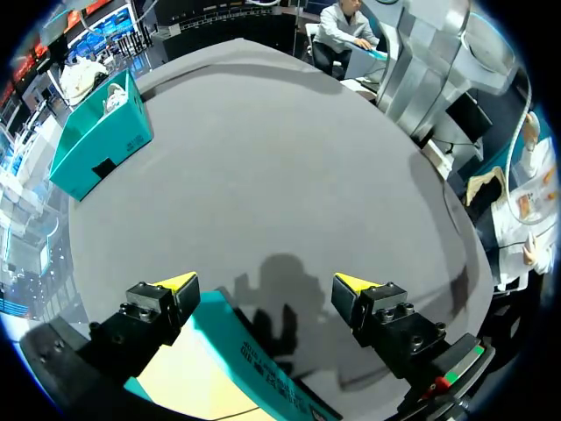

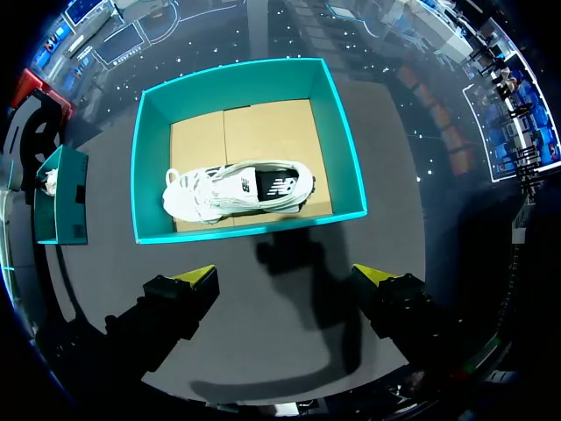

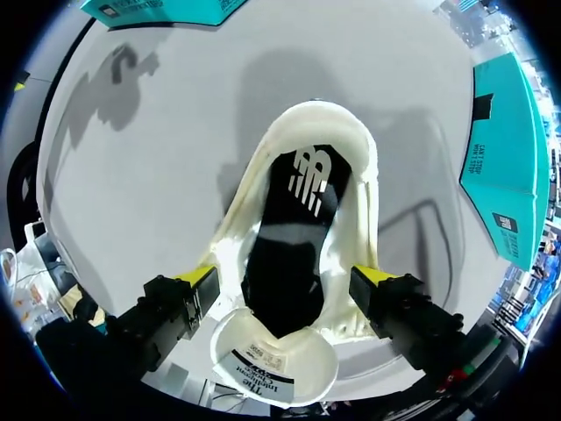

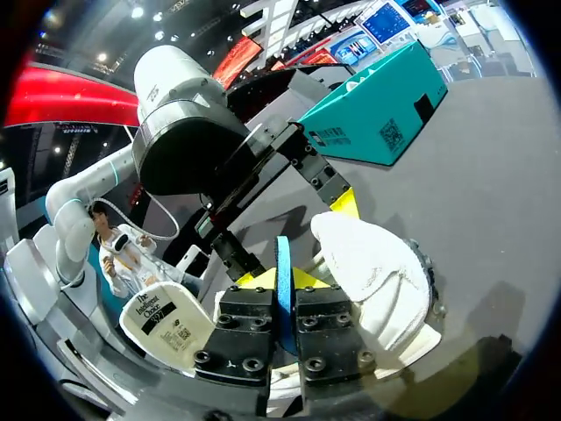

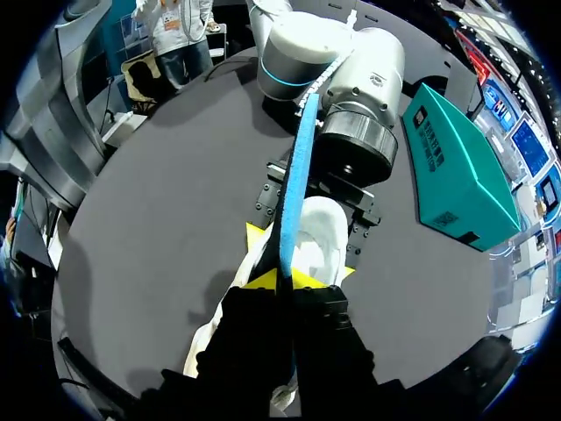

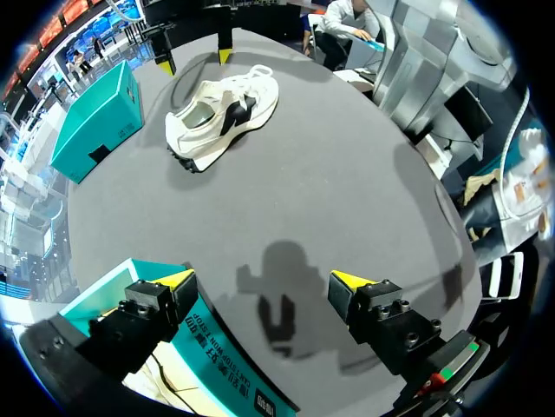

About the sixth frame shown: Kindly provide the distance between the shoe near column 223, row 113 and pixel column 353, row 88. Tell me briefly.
approx 42.6 cm
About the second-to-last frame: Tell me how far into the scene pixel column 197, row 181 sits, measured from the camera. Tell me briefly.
Approximately 25.7 cm.
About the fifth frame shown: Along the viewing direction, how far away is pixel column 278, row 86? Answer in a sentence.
It's roughly 26.2 cm from the lens.
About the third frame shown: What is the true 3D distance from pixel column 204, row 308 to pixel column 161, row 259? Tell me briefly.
Best guess: 16.9 cm.
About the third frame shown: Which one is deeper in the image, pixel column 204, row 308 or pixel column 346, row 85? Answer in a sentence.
I'd go with pixel column 346, row 85.
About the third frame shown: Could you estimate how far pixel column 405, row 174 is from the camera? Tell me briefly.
Roughly 18.4 cm.
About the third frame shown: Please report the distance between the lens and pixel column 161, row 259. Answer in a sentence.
It's 19.9 cm away.
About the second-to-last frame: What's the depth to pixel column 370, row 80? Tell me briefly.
Estimated at 15.6 cm.
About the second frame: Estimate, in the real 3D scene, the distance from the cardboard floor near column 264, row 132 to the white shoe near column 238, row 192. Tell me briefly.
Straight line: 18.7 cm.
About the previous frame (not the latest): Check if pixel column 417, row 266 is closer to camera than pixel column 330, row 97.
no
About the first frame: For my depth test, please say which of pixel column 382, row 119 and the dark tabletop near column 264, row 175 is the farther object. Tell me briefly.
Pixel column 382, row 119, by depth.
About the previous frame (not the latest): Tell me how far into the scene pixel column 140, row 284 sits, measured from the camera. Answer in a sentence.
The depth is 17.3 cm.
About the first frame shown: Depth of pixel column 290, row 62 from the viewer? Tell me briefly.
Depth: 54.5 cm.
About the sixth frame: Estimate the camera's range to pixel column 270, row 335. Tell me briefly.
Approximately 24.4 cm.
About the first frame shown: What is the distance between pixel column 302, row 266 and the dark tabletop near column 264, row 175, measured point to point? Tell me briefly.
Somewhere around 17.5 cm.
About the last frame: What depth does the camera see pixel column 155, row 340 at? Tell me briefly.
4.9 cm.
